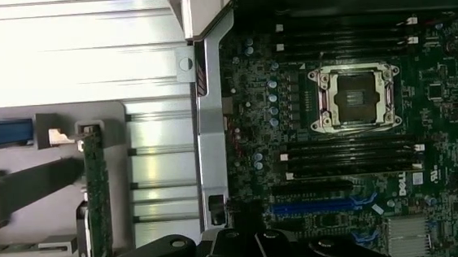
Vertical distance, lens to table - 368 millimetres
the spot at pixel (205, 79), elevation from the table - 149 millimetres
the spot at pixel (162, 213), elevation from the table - 0 millimetres
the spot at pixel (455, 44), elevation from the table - 19 millimetres
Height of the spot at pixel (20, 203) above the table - 111 millimetres
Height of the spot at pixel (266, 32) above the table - 19 millimetres
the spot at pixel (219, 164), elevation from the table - 165 millimetres
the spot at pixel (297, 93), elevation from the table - 21 millimetres
